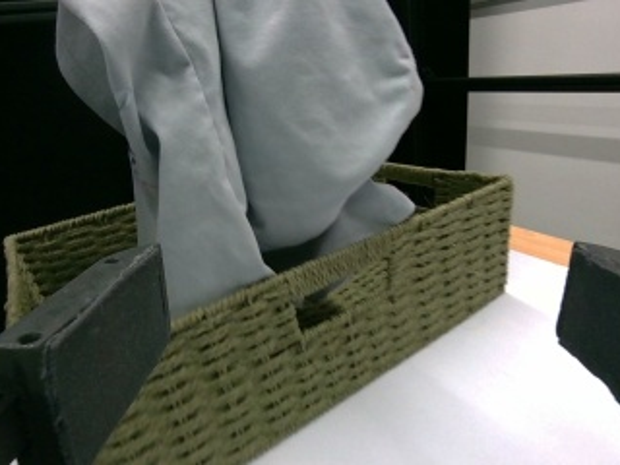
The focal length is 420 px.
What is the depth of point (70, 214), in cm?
100.5
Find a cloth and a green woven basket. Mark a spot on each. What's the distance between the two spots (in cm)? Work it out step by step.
Cloth: pixel (256, 93), depth ≈ 24.4 cm
Green woven basket: pixel (268, 355), depth ≈ 26.3 cm
Difference in the image plane ≈ 15.7 cm
Depth difference = 26.3 - 24.4 = 1.9 cm
Distance = √(difference in the image plane² + depth difference²) = √(15.7² + 1.9²) = 15.8 cm
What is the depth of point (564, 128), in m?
1.397
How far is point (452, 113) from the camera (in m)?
1.423
